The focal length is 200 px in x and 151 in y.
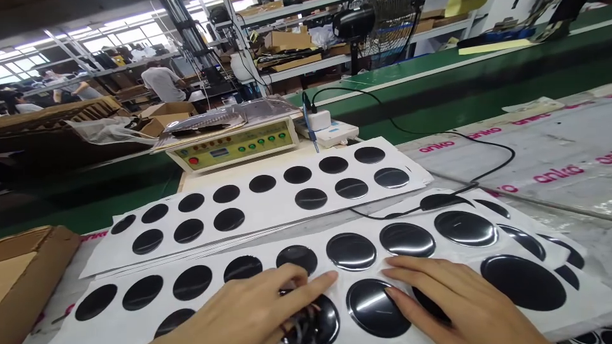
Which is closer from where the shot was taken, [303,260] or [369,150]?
[303,260]

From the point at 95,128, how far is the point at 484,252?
1.011 meters

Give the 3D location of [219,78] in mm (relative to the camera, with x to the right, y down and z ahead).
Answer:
(-817, -1160, 1836)

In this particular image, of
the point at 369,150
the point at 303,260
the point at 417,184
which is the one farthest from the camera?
the point at 369,150

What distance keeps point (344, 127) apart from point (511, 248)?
13.67 inches

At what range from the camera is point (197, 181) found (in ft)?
1.313

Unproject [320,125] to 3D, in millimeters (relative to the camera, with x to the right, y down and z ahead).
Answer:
(29, -131, 441)

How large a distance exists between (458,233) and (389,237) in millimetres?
74

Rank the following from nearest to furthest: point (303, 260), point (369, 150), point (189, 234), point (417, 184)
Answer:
point (303, 260) → point (189, 234) → point (417, 184) → point (369, 150)

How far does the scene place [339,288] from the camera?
0.207 meters

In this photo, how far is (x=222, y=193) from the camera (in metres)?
0.337

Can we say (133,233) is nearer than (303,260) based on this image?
No

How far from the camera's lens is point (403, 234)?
251mm

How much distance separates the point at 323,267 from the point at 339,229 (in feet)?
0.212

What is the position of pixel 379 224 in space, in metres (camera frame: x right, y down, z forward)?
(0.095, 0.090, 0.266)

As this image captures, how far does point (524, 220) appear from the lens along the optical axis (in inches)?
10.08

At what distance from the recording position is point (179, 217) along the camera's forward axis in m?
0.309

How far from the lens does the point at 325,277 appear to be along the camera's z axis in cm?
18.6

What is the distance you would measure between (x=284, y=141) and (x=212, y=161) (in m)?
0.163

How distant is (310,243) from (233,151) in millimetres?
285

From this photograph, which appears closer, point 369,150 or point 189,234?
point 189,234

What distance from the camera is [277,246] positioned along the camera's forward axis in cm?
25.3

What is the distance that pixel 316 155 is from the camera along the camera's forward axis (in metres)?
0.391
